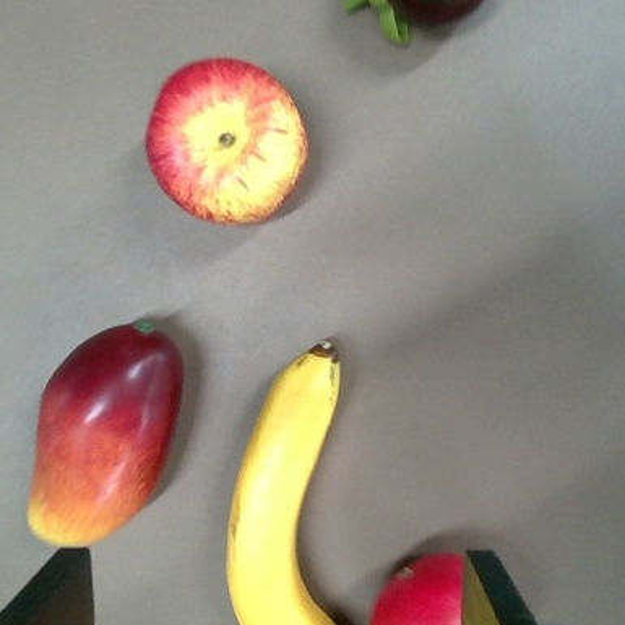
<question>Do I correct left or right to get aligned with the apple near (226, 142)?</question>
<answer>left</answer>
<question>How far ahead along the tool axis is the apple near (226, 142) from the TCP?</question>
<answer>about 12.3 cm</answer>
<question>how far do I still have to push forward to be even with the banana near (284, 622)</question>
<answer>about 15.8 cm</answer>
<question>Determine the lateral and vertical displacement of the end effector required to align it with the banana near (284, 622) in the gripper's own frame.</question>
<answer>left by 0.7 cm, down by 9.8 cm</answer>
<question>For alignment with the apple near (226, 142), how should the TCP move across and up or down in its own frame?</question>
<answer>left by 2.9 cm, up by 14.1 cm</answer>
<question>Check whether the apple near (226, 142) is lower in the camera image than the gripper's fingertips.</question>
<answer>no</answer>
